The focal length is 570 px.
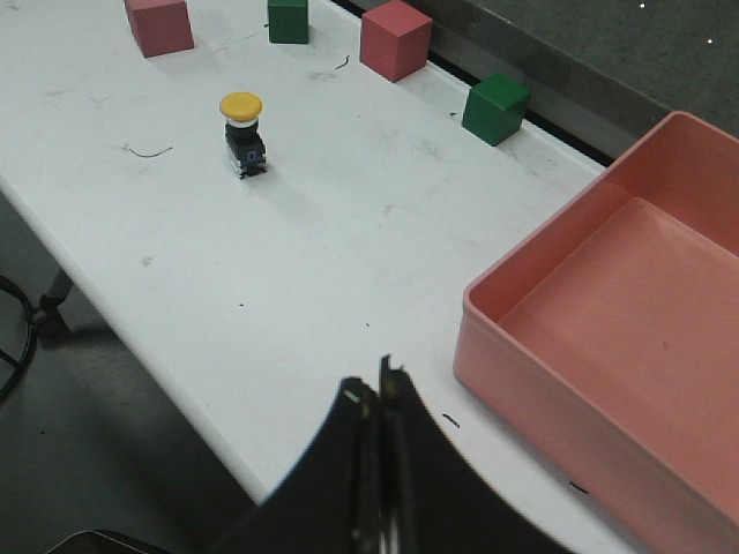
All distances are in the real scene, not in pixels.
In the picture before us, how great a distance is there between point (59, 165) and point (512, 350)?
18.22 inches

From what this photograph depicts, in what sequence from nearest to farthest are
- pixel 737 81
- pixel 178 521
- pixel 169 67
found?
pixel 737 81
pixel 169 67
pixel 178 521

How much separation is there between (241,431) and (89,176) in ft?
1.001

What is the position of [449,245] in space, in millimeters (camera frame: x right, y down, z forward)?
(79, -17, 534)

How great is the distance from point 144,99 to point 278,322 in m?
0.326

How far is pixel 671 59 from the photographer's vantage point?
579mm

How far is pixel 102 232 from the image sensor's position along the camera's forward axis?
0.512 meters

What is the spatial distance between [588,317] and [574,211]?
0.323 feet

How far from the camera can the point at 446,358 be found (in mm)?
461

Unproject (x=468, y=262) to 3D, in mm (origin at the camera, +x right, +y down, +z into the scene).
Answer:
(94, -1, 523)

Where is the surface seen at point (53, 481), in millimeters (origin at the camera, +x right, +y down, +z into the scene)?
(-596, 417, 1095)

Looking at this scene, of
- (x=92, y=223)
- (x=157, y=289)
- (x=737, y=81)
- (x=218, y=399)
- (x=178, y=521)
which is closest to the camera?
(x=218, y=399)

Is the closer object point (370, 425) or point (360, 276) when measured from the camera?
point (370, 425)

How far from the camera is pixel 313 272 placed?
19.82 inches

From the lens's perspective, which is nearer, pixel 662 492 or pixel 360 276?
pixel 662 492

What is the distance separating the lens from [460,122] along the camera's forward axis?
644mm

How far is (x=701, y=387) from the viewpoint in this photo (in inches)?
17.96

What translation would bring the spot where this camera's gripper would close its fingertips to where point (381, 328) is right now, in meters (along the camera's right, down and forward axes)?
(0.010, 0.022, 0.357)

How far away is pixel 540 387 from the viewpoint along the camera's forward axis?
0.359 metres

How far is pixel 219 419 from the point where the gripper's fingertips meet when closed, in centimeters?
32.9

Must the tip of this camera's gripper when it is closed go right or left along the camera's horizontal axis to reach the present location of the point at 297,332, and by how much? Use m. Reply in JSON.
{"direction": "left", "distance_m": 0.059}

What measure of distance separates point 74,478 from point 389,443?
48.11 inches

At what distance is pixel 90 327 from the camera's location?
4.287 feet

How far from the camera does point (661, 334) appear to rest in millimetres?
483

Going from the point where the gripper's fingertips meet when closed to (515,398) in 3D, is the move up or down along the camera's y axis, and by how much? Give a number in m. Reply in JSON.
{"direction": "down", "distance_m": 0.062}

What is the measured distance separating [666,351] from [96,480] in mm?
1049

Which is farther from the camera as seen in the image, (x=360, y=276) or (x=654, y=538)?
(x=360, y=276)
